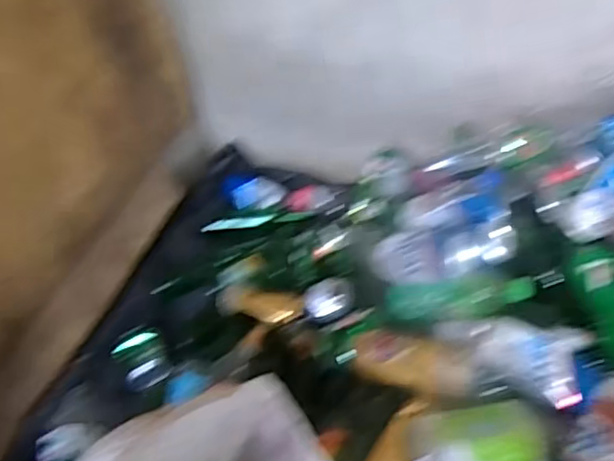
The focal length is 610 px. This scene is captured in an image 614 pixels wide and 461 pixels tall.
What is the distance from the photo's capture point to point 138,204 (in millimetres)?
1312

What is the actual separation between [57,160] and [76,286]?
24.5 centimetres

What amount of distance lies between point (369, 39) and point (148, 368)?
85.0cm

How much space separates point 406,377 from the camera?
31.63 inches

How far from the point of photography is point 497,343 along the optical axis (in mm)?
771

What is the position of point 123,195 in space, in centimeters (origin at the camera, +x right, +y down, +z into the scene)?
(-37.8, -7.4, 127.0)

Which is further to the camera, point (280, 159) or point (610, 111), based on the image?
point (280, 159)

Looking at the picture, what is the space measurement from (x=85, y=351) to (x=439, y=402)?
72.7 cm

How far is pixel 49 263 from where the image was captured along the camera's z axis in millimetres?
1120

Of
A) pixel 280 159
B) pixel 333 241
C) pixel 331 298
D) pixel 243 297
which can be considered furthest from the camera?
pixel 280 159

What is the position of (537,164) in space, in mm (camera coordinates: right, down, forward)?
(423, -120, 1086)

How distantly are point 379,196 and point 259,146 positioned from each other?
37.0 centimetres

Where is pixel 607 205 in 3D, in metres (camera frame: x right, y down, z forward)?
(0.430, -0.036, 0.845)

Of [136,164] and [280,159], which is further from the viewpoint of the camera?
[280,159]

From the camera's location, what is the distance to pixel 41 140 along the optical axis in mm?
1068

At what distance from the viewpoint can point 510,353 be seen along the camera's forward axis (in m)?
0.767

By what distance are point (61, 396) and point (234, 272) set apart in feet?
1.279

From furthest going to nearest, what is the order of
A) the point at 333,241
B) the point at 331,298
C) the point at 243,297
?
the point at 333,241 > the point at 243,297 > the point at 331,298

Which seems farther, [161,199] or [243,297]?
[161,199]

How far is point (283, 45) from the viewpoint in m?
1.405

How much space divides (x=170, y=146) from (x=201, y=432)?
0.930 metres

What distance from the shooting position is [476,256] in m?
0.866

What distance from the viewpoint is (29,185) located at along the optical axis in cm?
106.4
